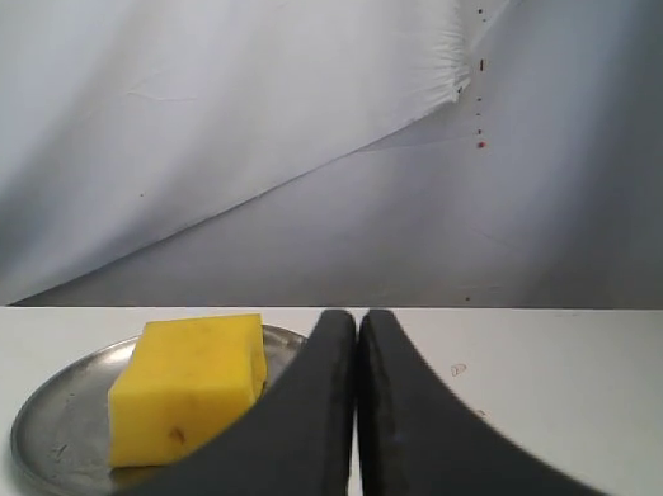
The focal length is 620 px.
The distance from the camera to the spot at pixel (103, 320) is 724 mm.
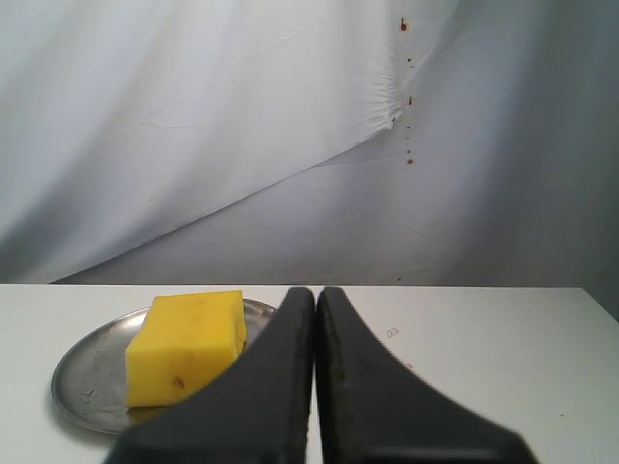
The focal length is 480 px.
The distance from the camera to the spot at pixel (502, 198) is 849 mm.
